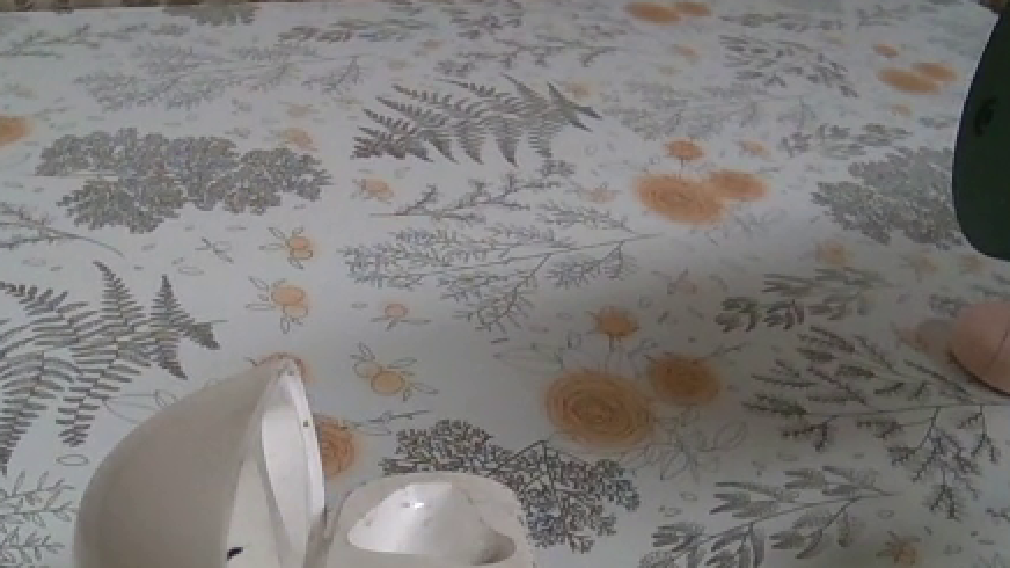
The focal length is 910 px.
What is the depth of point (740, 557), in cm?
28.8
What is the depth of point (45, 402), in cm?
30.1
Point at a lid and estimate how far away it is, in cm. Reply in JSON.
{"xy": [200, 513], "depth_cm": 6.8}
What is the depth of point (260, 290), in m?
0.36
